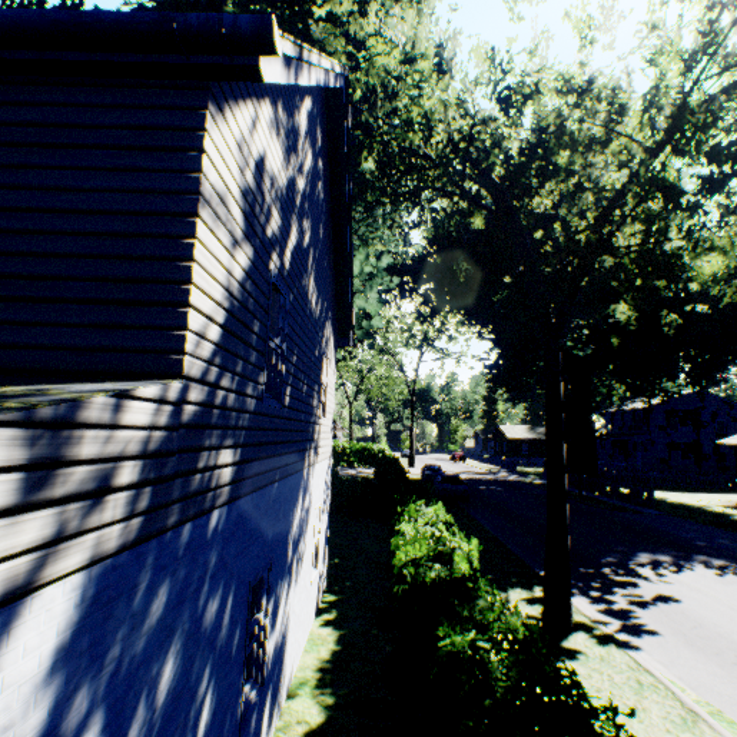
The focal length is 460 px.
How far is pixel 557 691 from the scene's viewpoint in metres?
4.37

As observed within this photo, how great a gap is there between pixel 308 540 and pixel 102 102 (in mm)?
7819

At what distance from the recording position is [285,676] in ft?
23.4

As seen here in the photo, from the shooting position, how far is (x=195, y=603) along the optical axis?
3475 millimetres

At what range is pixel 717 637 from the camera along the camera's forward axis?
989 cm

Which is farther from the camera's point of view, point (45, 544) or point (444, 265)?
point (444, 265)

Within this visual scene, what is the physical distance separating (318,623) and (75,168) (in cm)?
984

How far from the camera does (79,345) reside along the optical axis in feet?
10.5

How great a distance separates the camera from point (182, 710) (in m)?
3.30

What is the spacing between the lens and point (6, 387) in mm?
2431

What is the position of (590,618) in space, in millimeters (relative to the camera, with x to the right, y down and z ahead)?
(5170, 5830, 10502)

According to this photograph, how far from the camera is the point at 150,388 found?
2716 millimetres

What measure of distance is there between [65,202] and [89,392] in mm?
1876

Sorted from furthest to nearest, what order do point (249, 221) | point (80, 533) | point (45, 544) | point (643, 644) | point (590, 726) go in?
1. point (643, 644)
2. point (249, 221)
3. point (590, 726)
4. point (80, 533)
5. point (45, 544)

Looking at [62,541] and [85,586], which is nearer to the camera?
[62,541]

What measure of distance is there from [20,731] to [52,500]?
0.87 meters

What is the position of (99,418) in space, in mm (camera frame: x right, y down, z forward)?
(-1293, 242, 2231)

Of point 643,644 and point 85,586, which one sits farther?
point 643,644

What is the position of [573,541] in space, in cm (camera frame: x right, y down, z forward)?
(862, 729, 1903)

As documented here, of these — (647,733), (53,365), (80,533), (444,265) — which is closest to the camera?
(80,533)

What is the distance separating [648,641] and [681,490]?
4064cm

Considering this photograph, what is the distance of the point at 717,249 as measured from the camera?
9676mm

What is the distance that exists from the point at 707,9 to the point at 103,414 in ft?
40.0
